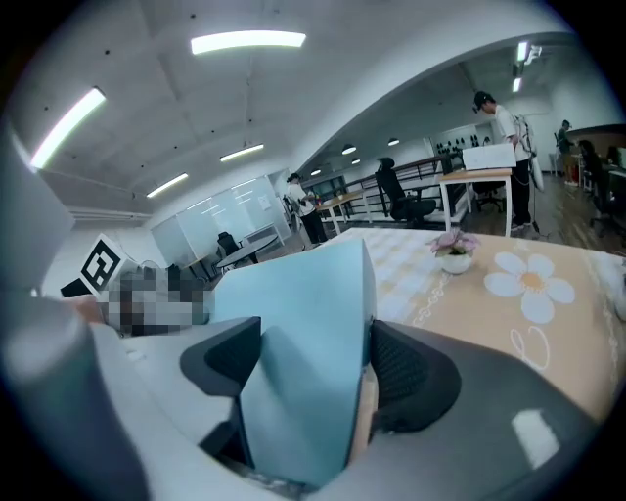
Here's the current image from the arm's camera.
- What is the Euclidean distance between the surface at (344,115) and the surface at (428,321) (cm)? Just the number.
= 337
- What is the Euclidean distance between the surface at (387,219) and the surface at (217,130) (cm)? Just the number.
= 467
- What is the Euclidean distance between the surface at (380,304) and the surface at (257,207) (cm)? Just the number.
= 519
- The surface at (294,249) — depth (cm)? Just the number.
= 359
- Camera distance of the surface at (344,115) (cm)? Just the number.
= 224
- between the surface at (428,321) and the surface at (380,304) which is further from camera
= surface at (380,304)
